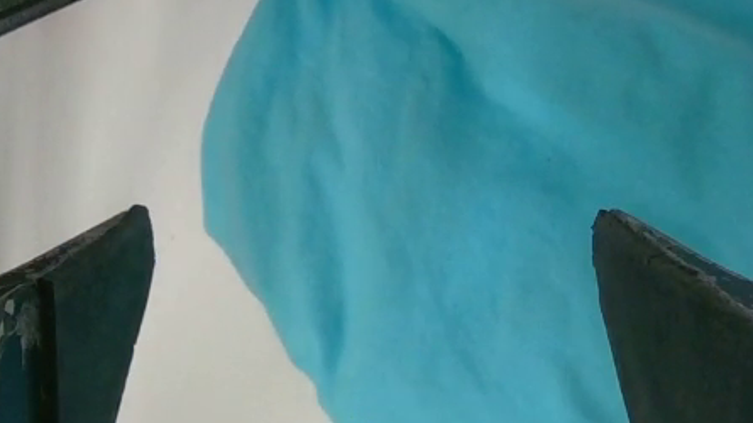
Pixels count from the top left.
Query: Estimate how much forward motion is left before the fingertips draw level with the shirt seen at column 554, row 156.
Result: 6.5 cm
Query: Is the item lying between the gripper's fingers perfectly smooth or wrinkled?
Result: Softly wrinkled
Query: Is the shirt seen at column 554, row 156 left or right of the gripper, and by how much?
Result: 5.7 cm right
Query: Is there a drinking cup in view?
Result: No, there is no drinking cup in view.
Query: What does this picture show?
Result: A bright blue piece of fabric lies on a pale surface, with the two dark fingers of a gripper at the left and right edges.
